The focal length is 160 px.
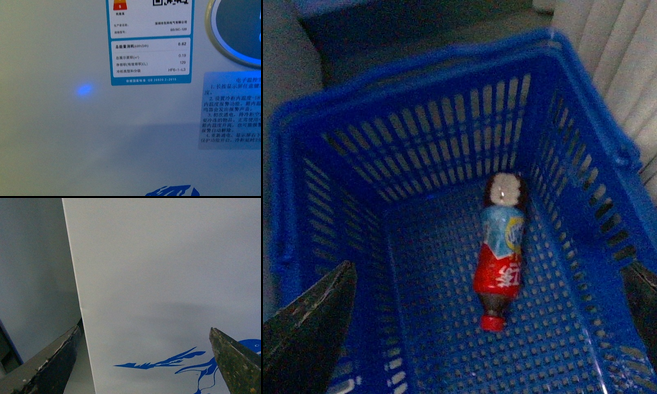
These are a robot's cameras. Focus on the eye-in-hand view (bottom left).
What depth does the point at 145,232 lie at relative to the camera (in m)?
0.137

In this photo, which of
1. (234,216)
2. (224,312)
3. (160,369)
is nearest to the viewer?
(234,216)

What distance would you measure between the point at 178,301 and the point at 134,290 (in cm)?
4.6

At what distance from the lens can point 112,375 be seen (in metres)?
0.230

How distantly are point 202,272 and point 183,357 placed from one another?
0.111 m

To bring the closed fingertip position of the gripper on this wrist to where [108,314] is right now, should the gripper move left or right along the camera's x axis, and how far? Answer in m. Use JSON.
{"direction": "left", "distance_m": 0.033}

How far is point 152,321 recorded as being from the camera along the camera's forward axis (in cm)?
18.2

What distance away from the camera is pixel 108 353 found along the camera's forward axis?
0.212 meters

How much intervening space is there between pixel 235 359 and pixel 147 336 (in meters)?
0.120

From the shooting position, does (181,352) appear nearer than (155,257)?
No

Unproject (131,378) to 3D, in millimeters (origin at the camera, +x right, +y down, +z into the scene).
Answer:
(1, 115, 232)

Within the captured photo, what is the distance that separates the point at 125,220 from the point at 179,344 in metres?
0.148

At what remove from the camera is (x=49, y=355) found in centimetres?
7.2

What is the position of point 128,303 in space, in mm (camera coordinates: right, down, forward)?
(-2, 5, 174)

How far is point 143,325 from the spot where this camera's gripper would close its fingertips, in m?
0.085

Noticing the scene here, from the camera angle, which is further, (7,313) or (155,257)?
(7,313)

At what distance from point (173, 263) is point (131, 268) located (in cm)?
3.9

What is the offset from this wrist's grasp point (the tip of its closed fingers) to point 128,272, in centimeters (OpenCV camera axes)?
(-1.0, -4.6, 5.5)

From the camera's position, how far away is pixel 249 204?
0.408 ft

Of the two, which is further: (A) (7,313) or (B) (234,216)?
(A) (7,313)

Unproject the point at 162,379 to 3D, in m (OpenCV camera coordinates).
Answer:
(0.045, 0.113, 0.226)

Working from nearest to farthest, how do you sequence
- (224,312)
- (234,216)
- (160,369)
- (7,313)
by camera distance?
(234,216) → (224,312) → (160,369) → (7,313)

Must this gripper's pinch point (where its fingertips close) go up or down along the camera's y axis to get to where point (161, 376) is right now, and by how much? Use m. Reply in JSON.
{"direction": "down", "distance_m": 0.087}

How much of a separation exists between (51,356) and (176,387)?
8.43 inches

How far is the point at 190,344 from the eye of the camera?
19.3 cm

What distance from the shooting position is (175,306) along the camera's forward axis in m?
0.170

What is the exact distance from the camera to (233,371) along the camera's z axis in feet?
0.261
